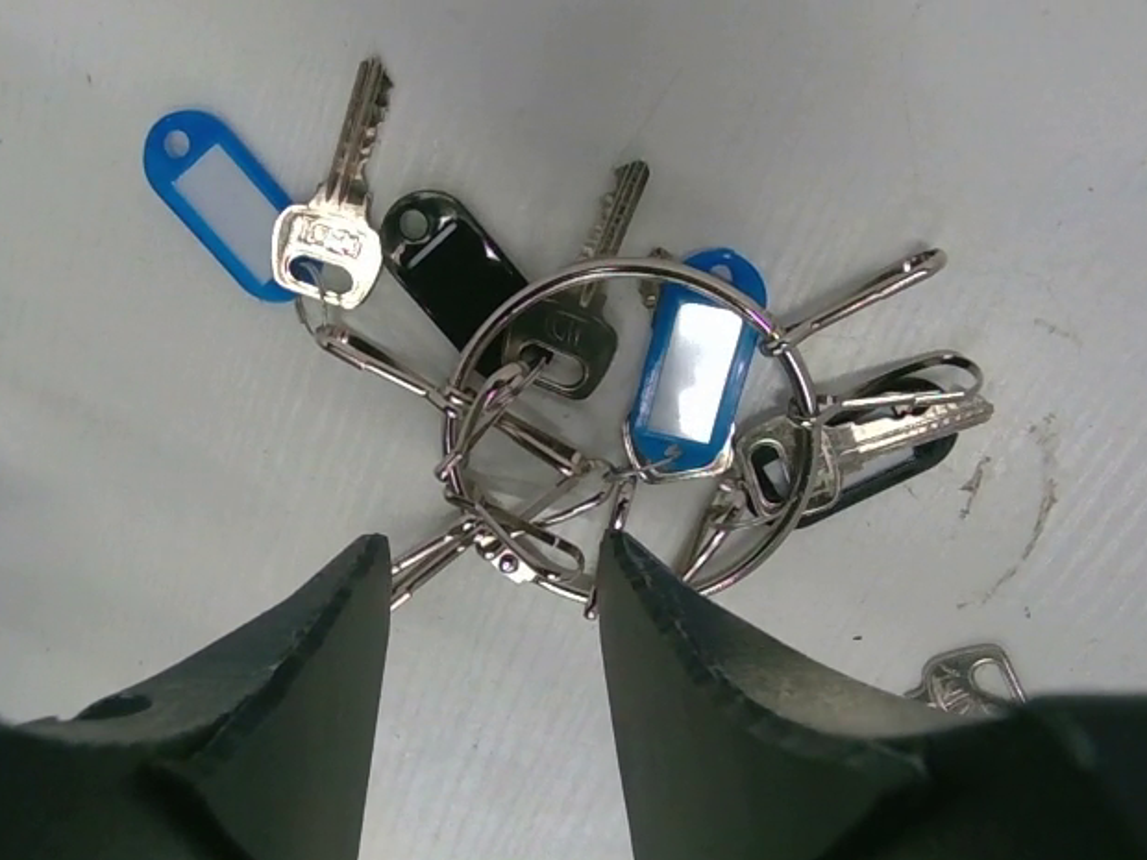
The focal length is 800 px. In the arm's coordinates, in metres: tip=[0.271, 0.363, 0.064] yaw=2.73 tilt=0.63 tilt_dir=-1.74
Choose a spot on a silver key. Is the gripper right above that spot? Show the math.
Silver key: at (326, 239)
Spot straight below the gripper: (526, 477)
Error right in the picture ≈ -0.045 m
Error up in the picture ≈ 0.055 m
Picture right, in the arm's axes = (cos(yaw), sin(yaw)) = (cos(2.73), sin(2.73)) = (-0.916, 0.400)
Picture up, in the arm's axes = (-sin(yaw), cos(yaw)) = (-0.400, -0.916)
Move = error right * picture right + error up * picture up = -0.045 * (-0.916, 0.400) + 0.055 * (-0.400, -0.916) = (0.019, -0.068) m
Target = tip + move = (0.271, 0.363) + (0.019, -0.068) = (0.290, 0.295) m
Distance to move = sqrt(0.019^2 + (-0.068)^2) = 0.071 m
Lined up (within 0.02 m)? 0.071 >= 0.02, so no
